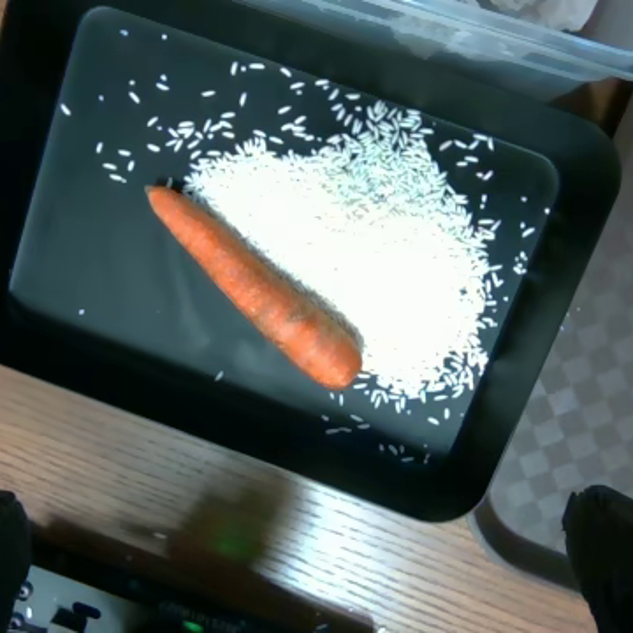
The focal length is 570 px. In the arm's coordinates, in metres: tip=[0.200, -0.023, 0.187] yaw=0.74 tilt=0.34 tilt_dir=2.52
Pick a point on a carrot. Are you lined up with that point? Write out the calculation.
Carrot: pixel (310, 336)
Going straight down, the gripper lands at: (317, 344)
Error right in the picture ≈ -0.003 m
Error up in the picture ≈ 0.003 m
Picture right, in the arm's axes = (cos(yaw), sin(yaw)) = (cos(0.74), sin(0.74)) = (0.738, 0.674)
Picture up, in the arm's axes = (-sin(yaw), cos(yaw)) = (-0.674, 0.738)
Move = error right · picture right + error up · picture up = -0.003 · (0.738, 0.674) + 0.003 · (-0.674, 0.738) = (-0.004, 0.000) m
New position = tip + move = (0.200, -0.023) + (-0.004, 0.000) = (0.196, -0.023) m
Length of the move = √((-0.004)² + 0.000²) = 0.004 m
Lined up (within 0.02 m)? 0.004 < 0.02, so yes
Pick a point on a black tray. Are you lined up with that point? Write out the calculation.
Black tray: pixel (67, 266)
Going straight down, the gripper lands at: (317, 344)
Error right in the picture ≈ -0.132 m
Error up in the picture ≈ 0.034 m
Picture right, in the arm's axes = (cos(yaw), sin(yaw)) = (cos(0.74), sin(0.74)) = (0.738, 0.674)
Picture up, in the arm's axes = (-sin(yaw), cos(yaw)) = (-0.674, 0.738)
Move = error right · picture right + error up · picture up = -0.132 · (0.738, 0.674) + 0.034 · (-0.674, 0.738) = (-0.120, -0.064) m
New position = tip + move = (0.200, -0.023) + (-0.120, -0.064) = (0.080, -0.087) m
Length of the move = √((-0.120)² + (-0.064)²) = 0.136 m
Lined up (within 0.02 m)? 0.136 ≥ 0.02, so no
